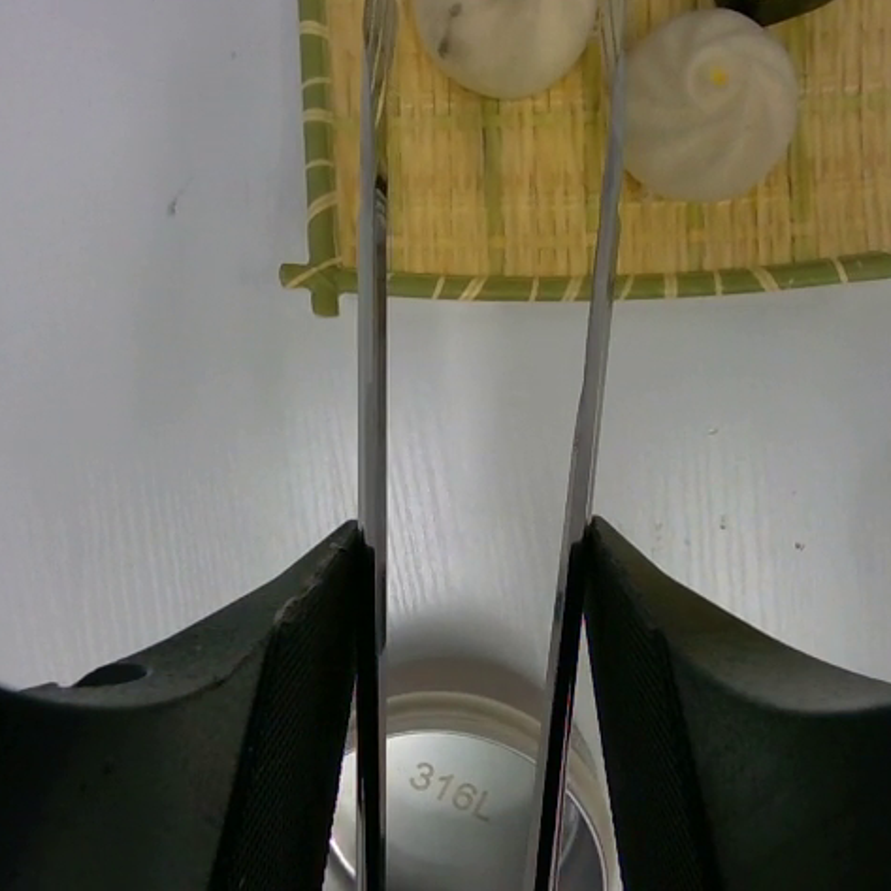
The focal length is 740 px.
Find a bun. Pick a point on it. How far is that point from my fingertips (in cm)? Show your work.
Where the fingertips would meet: pixel (467, 534), depth ≈ 14.9 cm
Bun: pixel (503, 29), depth ≈ 22.4 cm
Forward = object depth - fingertip depth = 22.4 - 14.9 = 7.5 cm
Right of the fingertips ≈ 1.0 cm
Down from the fingertips ≈ -14.4 cm
Total distance = sqrt(forward^2 + right^2 + down^2) = sqrt(7.5^2 + 1.0^2 + (-14.4)^2) = 16.3 cm
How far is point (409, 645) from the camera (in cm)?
28.2
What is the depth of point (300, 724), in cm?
9.4
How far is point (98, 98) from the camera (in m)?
0.264
